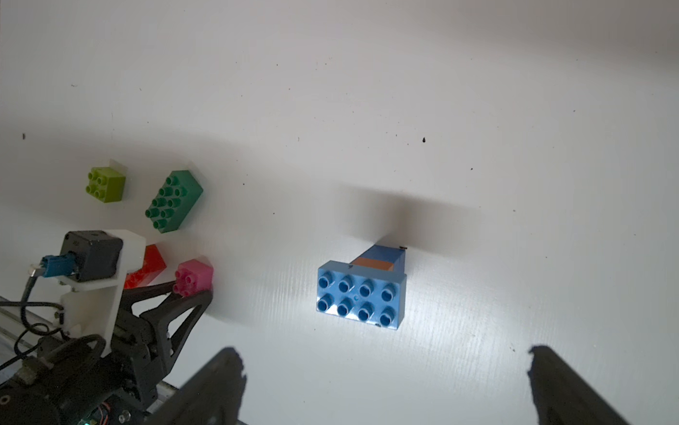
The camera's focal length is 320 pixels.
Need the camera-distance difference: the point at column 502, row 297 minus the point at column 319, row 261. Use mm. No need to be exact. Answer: Looks like -66 millimeters.
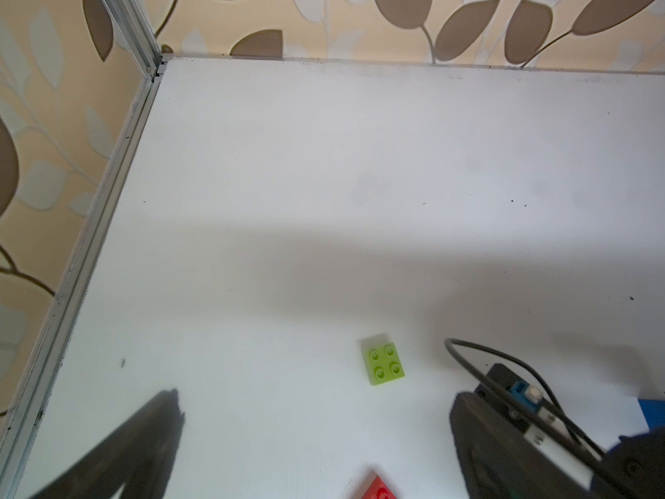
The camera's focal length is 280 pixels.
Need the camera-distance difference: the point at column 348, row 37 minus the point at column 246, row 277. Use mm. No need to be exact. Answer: Looks like 151 millimeters.
